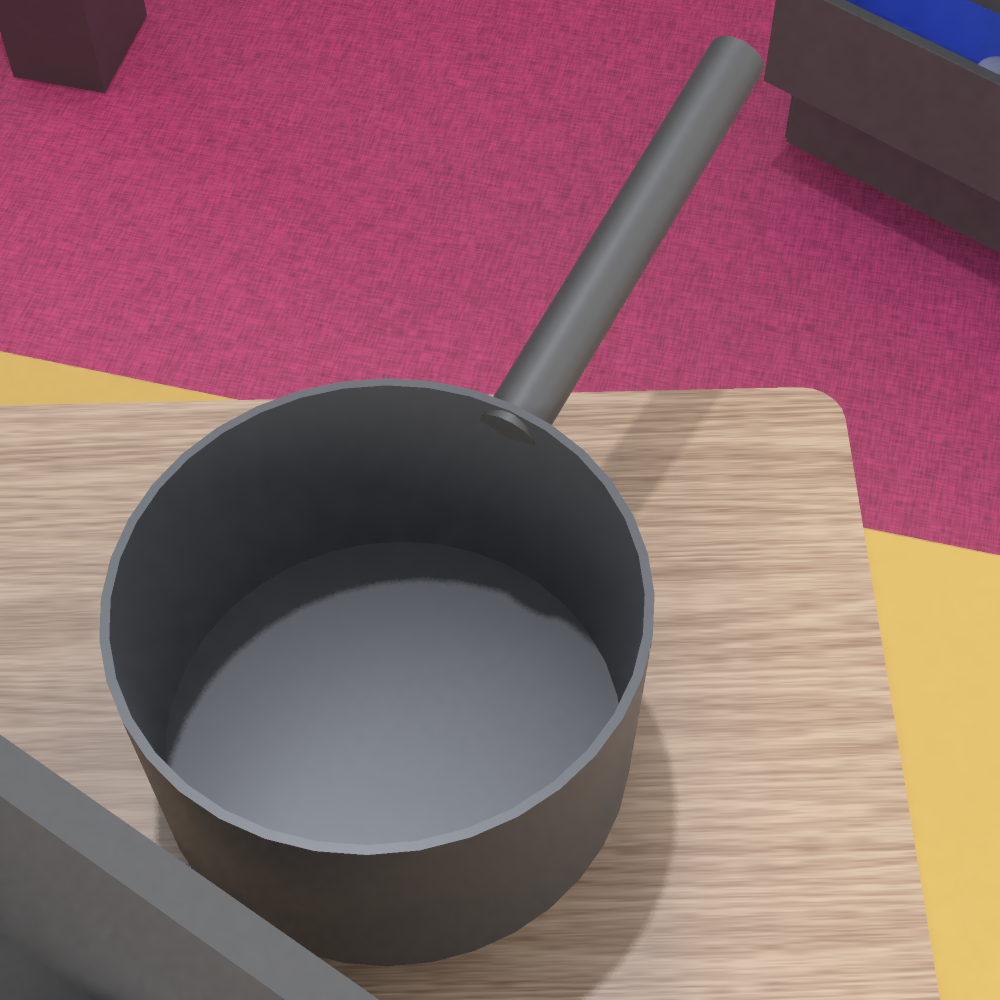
Prompt: Between the point at (954, 845) and the point at (636, 57), which is further from where the shot was taken? Use a full sentence.
Response: Comparing the point at (954, 845) and the point at (636, 57), the more distant object is the point at (636, 57).

Prompt: Depth-wise, which is further back, the pot at (407, 622) or the point at (43, 840)? Use a full sentence.
Response: In terms of distance to the camera, between the pot at (407, 622) and the point at (43, 840) the larger belongs to the pot at (407, 622).

Prompt: Say the depth of the point at (591, 493). Use a full sentence.
Response: The estimated depth of the point at (591, 493) from the camera is 59.5 cm.

Prompt: Is the point at (172, 737) nearer than 48 cm to the camera or not? (Y/N)
Response: N.

